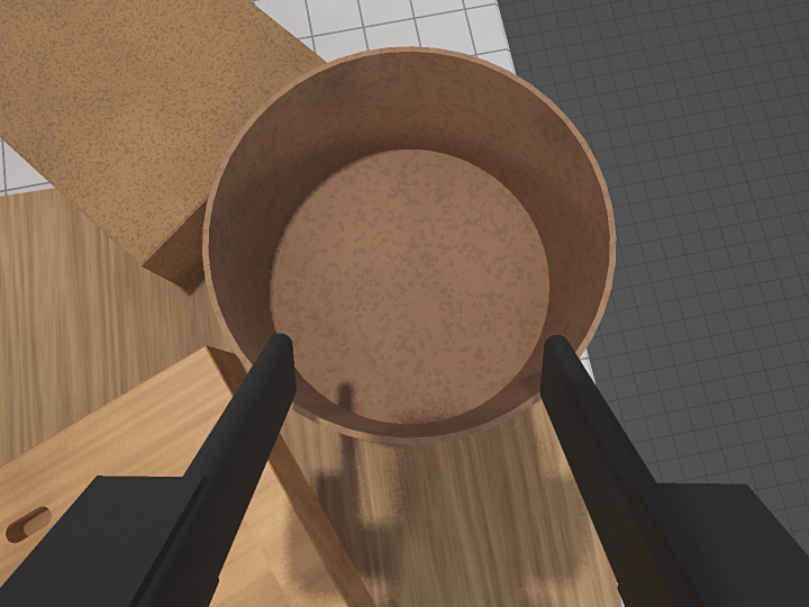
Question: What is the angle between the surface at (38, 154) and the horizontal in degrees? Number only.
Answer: 0

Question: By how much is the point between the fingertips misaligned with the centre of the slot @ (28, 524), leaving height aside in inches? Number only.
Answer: 5.5

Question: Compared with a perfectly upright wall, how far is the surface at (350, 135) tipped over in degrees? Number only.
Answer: 2

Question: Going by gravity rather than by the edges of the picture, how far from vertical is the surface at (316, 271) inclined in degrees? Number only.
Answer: 90

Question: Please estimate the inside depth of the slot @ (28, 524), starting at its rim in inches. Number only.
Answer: 0.3

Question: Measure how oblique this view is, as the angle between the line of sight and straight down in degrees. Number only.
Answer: 11

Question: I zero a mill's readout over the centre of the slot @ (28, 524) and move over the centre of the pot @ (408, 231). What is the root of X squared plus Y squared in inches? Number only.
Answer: 6.2

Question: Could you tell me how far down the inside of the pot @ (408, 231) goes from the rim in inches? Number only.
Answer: 2.6

